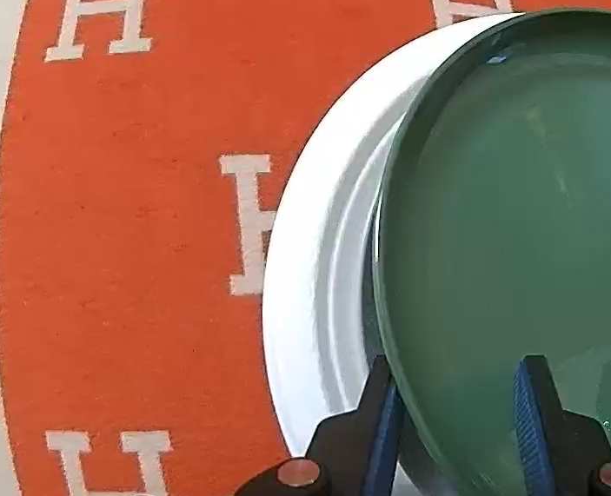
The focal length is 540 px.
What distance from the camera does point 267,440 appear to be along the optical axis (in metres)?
0.16

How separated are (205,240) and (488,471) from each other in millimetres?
107

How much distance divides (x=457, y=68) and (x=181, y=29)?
0.343 ft

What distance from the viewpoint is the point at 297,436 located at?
138 mm

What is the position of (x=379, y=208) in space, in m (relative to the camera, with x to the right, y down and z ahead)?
(0.018, -0.009, 0.127)

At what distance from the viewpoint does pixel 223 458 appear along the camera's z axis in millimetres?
154

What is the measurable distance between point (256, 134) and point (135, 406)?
0.313 feet

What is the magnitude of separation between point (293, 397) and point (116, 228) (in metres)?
0.08

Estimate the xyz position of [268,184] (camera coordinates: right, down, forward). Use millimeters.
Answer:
(-12, -20, 173)

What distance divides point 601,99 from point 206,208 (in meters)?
0.13

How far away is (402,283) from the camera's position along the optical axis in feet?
0.42

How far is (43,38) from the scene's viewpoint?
0.18 m

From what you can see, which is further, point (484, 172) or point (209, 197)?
point (209, 197)

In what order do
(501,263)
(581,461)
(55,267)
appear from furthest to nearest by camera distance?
(55,267) > (501,263) > (581,461)

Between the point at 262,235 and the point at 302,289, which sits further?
the point at 262,235

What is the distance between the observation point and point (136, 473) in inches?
5.98

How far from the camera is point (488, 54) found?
0.471 feet

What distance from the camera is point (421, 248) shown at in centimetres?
13.3

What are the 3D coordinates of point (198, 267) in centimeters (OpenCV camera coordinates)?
(-3.4, 0.6, 16.6)

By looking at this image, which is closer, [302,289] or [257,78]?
[302,289]

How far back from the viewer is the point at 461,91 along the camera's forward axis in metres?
0.14

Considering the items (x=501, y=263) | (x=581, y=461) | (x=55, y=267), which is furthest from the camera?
(x=55, y=267)

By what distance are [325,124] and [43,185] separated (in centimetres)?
10.0
